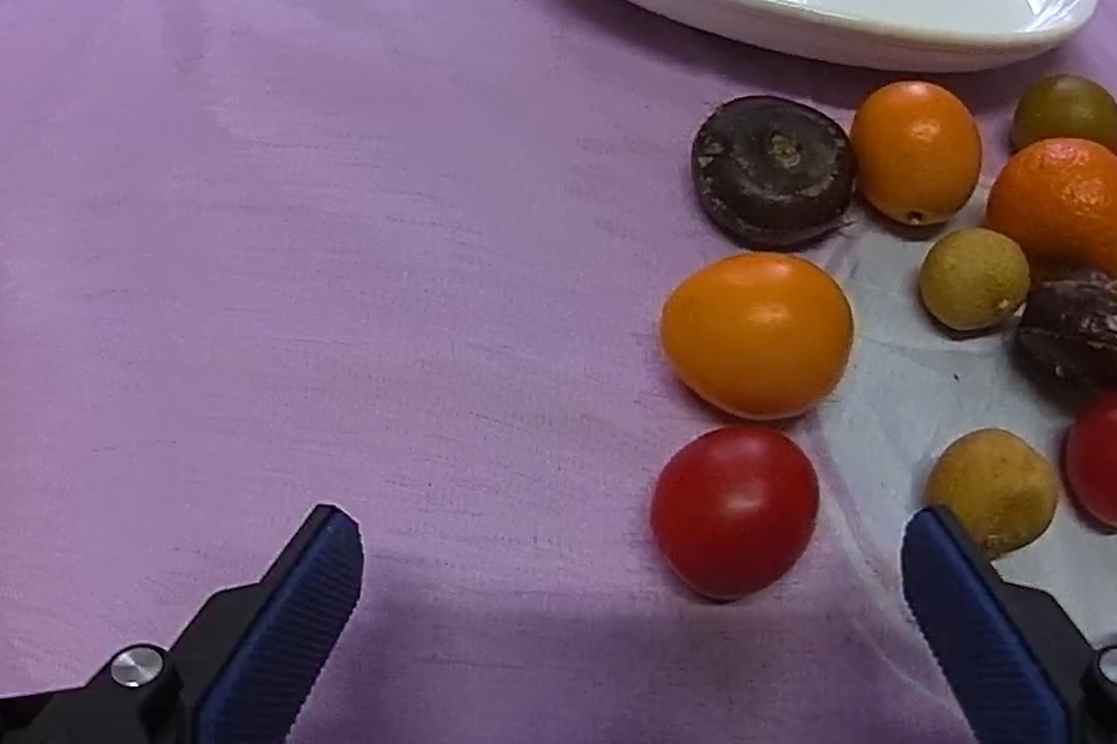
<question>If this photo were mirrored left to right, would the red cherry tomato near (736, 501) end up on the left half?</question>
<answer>Yes.</answer>
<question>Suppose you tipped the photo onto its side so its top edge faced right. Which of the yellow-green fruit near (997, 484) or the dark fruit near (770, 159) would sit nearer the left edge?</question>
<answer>The yellow-green fruit.</answer>
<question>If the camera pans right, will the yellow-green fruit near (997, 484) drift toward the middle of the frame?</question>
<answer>Yes.</answer>
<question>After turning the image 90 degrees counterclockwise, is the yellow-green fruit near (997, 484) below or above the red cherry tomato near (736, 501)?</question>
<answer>Above.</answer>
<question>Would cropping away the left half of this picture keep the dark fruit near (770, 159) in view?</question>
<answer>Yes.</answer>
